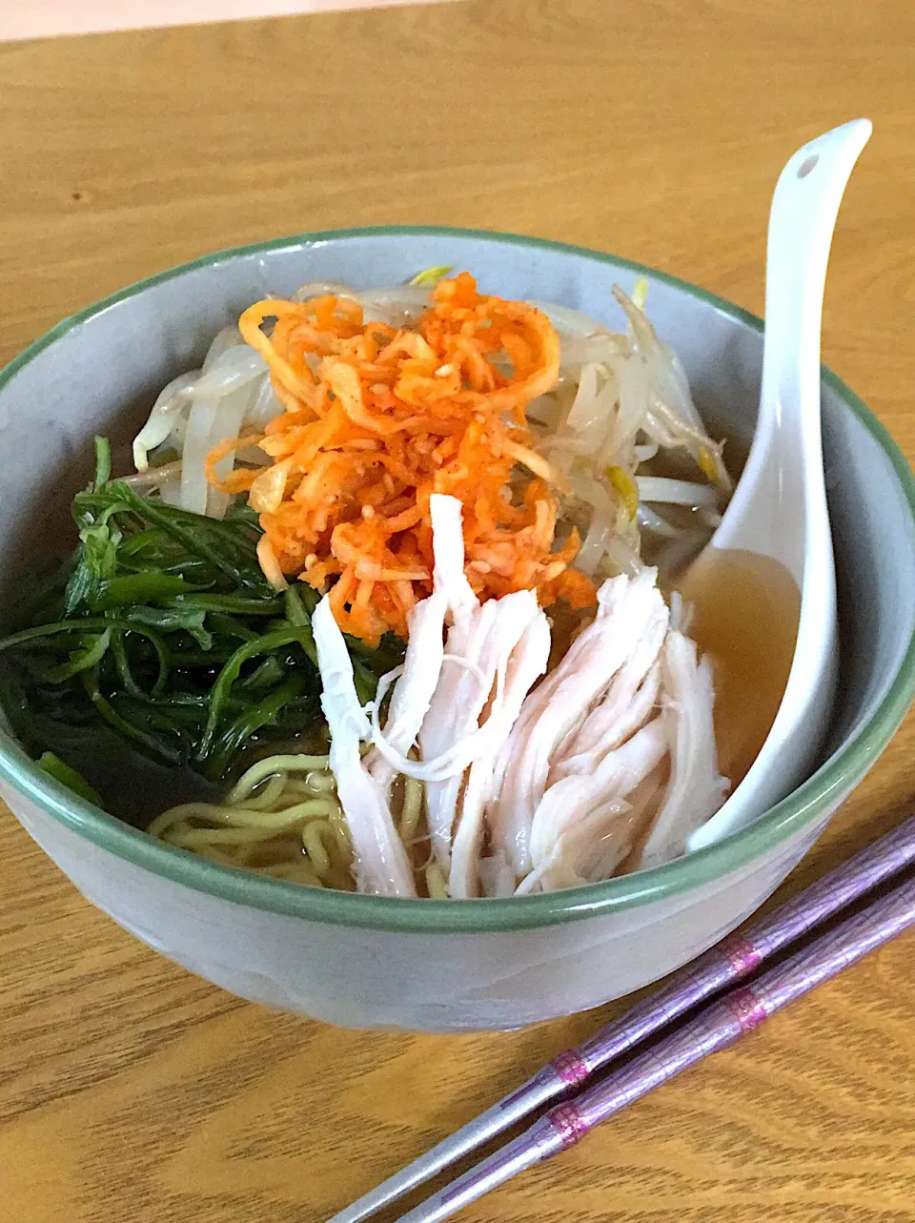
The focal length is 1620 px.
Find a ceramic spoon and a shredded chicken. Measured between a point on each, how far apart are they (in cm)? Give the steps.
Ceramic spoon: pixel (789, 476), depth ≈ 32.1 cm
Shredded chicken: pixel (568, 708), depth ≈ 29.7 cm
Gap across the image ≈ 6.4 cm
Depth gap = 32.1 - 29.7 = 2.4 cm
Straight-line distance = sqrt(gap across the image^2 + depth gap^2) = sqrt(6.4^2 + 2.4^2) = 6.8 cm
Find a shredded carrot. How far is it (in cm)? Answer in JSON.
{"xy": [405, 453], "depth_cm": 30.7}
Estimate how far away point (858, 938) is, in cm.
29.6
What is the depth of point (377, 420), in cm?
30.2
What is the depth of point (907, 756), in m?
0.330
